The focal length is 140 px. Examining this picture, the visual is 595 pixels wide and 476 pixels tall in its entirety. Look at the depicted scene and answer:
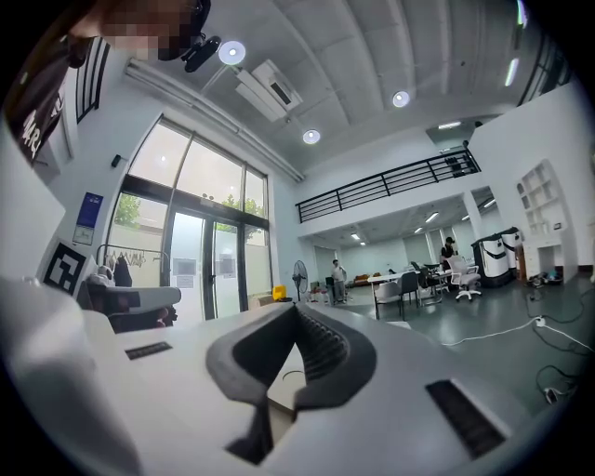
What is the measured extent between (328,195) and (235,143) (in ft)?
11.092

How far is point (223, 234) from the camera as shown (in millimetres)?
2912

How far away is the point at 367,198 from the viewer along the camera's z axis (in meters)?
4.072

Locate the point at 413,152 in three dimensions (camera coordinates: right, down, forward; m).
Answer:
(3.582, -2.606, 3.310)

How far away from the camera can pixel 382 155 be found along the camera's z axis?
12.719 ft

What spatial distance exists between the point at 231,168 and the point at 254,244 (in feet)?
7.303

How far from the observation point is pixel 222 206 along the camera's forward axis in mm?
2953

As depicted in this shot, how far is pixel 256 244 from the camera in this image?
372.1 centimetres

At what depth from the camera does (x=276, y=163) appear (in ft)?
15.027

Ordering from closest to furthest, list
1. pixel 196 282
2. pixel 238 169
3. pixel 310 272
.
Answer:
pixel 196 282, pixel 238 169, pixel 310 272

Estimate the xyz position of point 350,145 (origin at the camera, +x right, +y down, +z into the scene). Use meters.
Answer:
(1.855, -3.260, 4.461)

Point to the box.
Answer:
[282,384]

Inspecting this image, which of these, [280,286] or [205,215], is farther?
[280,286]

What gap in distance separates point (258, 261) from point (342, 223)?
105.74 inches

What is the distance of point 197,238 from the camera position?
2.385 meters

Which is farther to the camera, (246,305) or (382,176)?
(382,176)

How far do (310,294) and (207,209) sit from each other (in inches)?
141.52

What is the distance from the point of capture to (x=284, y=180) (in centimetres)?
514.2
